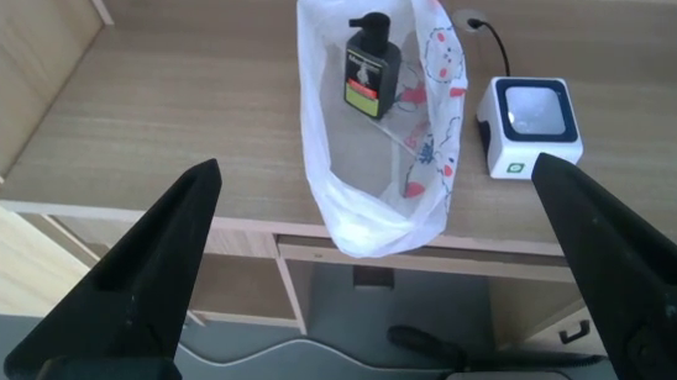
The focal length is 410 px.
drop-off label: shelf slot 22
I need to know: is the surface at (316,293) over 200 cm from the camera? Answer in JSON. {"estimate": false}
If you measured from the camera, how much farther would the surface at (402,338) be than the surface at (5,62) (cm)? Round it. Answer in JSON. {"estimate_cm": 55}
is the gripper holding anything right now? no, the gripper is open and isn't holding anything.
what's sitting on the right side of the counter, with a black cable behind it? a small white scanner-like device
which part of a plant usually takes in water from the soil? the roots
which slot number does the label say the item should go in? slot 22
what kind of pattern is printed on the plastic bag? it has red and blue cartoon-style drawings on white.
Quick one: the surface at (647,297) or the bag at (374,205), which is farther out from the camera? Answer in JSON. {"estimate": "bag at (374,205)"}
